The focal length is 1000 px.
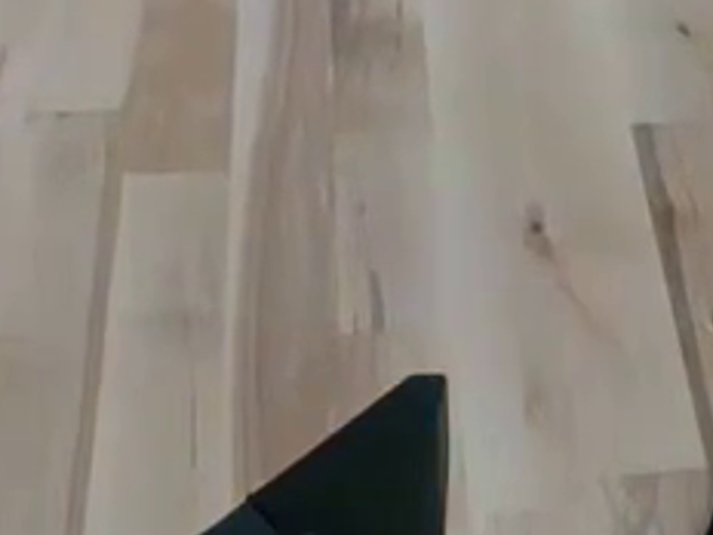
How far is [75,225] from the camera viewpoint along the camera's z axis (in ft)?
1.403

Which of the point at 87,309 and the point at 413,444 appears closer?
the point at 413,444

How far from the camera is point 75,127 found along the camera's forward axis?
45.5 cm

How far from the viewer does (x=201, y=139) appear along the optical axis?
1.473ft

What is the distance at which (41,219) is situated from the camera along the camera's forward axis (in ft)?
1.411

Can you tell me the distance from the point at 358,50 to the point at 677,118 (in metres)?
0.154

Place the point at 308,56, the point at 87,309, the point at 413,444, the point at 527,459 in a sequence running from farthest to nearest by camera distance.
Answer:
the point at 308,56
the point at 87,309
the point at 527,459
the point at 413,444

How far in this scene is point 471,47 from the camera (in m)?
0.473

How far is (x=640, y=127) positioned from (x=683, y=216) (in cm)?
5.2

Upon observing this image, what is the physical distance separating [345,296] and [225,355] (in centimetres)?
5.1

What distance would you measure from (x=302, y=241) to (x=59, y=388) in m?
0.107

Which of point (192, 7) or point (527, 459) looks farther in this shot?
point (192, 7)

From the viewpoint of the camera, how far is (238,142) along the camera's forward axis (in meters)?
0.448

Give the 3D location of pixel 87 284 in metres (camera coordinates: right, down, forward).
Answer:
(-0.103, 0.006, 0.413)

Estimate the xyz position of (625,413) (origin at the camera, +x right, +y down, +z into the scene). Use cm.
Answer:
(10.3, 5.6, 37.0)

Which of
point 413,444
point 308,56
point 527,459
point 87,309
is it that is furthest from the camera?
point 308,56

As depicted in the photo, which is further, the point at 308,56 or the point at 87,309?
the point at 308,56

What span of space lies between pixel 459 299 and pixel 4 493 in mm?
177

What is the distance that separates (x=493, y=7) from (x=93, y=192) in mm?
207

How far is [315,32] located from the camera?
1.581 feet

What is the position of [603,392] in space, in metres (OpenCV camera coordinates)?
(0.096, 0.048, 0.375)

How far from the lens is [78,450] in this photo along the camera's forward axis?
0.375 m

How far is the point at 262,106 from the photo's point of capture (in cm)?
45.8
